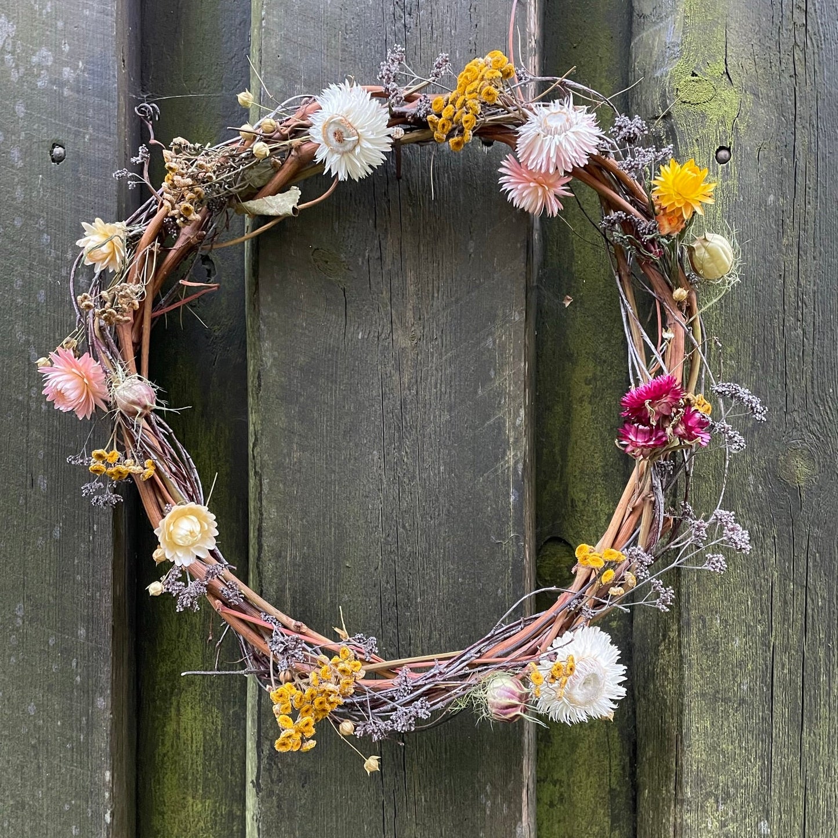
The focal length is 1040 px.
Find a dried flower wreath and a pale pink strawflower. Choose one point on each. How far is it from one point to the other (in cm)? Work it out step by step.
Dried flower wreath: pixel (531, 184), depth ~ 54.1 cm
Pale pink strawflower: pixel (558, 137), depth ~ 52.5 cm
Offset across the image ~ 2.3 cm
Depth offset = 54.1 - 52.5 = 1.6 cm
Straight-line distance = sqrt(offset across the image**2 + depth offset**2) = sqrt(2.3**2 + 1.6**2) = 2.8 cm
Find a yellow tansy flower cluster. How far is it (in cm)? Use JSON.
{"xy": [314, 700], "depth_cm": 50.8}
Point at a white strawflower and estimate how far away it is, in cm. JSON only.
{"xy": [349, 131], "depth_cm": 52.7}
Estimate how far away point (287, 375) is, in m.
0.58
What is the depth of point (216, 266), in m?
0.62
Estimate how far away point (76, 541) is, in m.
0.59
